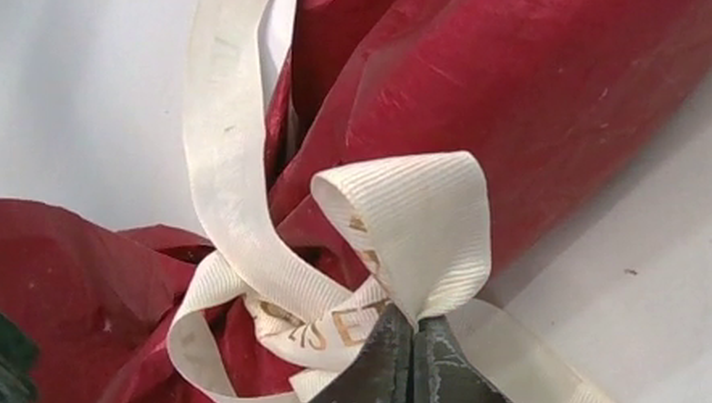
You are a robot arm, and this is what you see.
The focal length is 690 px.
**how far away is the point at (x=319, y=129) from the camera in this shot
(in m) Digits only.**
0.165

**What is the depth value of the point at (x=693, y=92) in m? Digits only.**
0.152

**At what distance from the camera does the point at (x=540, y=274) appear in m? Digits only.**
0.180

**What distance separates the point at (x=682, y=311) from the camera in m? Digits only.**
0.152

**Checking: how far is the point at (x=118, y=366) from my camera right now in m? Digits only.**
0.261

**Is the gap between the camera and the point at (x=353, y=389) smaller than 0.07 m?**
No.

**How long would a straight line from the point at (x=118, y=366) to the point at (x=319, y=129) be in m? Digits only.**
0.147

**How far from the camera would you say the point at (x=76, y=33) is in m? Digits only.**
0.400

